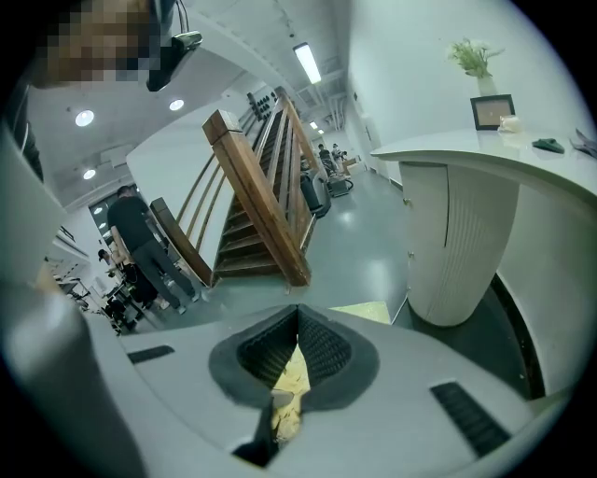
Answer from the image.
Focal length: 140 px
does the wooden staircase seen at (261, 205) exceed 0.4 m in distance from the camera
Write 1 for yes and 0 for no.
1
What is the distance between the wooden staircase seen at (261, 205) and pixel (173, 201), measured point to point? (in metres)
1.55 m
Between pixel (173, 224) and pixel (373, 118), what's closest to the camera?
pixel (173, 224)
Could you estimate how far pixel (299, 285) is from the camera? (in metres)
1.07 m
How far apart, point to point, are pixel (373, 118) and pixel (299, 285)? (in metres)
2.69 m
So how far away from us is pixel (173, 201) in this picture? (in metres)
1.42 m
What's the distance to pixel (304, 203) from the camera position? (in metres)
1.77 m
